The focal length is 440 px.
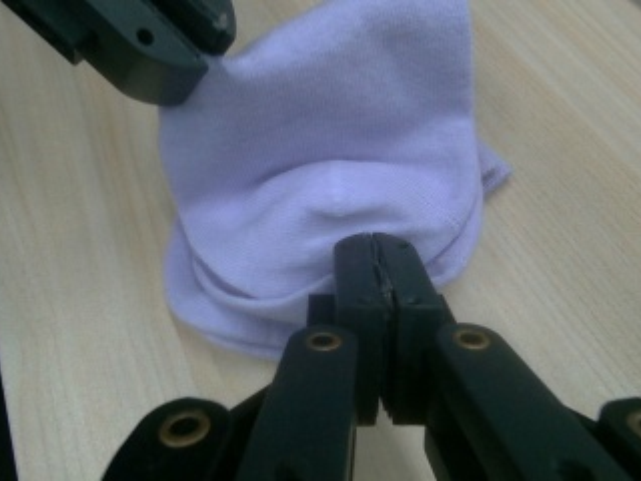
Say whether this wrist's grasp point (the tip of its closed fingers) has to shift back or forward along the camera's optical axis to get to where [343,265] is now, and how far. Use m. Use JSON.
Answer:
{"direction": "back", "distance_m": 0.029}

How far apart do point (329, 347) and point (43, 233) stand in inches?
4.64

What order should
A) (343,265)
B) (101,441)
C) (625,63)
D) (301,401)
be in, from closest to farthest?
(301,401)
(343,265)
(101,441)
(625,63)

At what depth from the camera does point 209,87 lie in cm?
9.1

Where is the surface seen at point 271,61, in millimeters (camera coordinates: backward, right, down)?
(-91, -10, -38)

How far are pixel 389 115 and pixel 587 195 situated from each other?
0.075 m

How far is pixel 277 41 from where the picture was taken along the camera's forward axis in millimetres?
92

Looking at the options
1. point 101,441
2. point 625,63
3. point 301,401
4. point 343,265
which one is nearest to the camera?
point 301,401

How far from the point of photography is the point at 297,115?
0.101 meters

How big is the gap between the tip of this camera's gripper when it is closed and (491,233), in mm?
42

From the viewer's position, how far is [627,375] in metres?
0.107

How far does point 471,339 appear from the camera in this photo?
0.065m

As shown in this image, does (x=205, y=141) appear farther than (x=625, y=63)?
No

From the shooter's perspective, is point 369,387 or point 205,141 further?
point 205,141

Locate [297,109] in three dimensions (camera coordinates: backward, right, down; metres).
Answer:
(-0.100, -0.005, -0.030)

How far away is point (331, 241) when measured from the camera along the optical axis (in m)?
0.094

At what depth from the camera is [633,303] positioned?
0.114 m

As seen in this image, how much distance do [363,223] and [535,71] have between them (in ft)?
0.330

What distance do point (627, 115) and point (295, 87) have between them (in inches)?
4.44

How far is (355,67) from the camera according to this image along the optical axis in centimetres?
9.7

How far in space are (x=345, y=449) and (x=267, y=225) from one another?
5.6 cm

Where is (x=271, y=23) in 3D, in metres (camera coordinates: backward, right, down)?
(-0.168, -0.019, -0.084)

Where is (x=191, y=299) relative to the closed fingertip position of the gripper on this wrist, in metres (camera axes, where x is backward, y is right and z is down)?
(-0.006, -0.046, 0.009)

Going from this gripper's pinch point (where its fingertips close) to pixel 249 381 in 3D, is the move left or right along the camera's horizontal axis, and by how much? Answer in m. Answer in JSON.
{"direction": "left", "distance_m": 0.029}

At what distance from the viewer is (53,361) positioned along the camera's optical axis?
12.2cm

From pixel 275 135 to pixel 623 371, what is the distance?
104 mm

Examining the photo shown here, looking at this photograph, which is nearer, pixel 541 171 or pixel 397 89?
pixel 397 89
